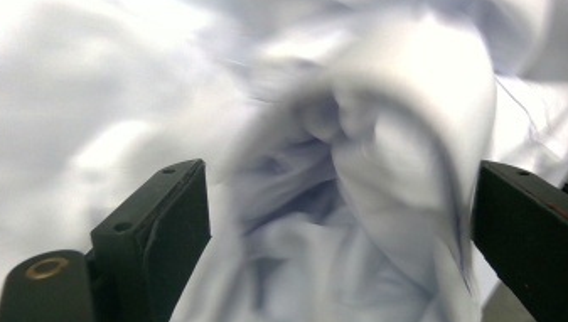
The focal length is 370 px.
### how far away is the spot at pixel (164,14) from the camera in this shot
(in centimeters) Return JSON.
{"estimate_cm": 20.3}

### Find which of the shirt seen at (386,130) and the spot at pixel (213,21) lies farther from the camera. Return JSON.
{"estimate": "spot at pixel (213,21)"}

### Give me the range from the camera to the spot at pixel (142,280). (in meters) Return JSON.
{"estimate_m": 0.067}

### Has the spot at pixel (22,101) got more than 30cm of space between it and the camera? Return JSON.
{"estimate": false}

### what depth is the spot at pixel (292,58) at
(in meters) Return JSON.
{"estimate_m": 0.191}

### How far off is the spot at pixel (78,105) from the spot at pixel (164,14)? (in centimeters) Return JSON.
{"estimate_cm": 6.6}

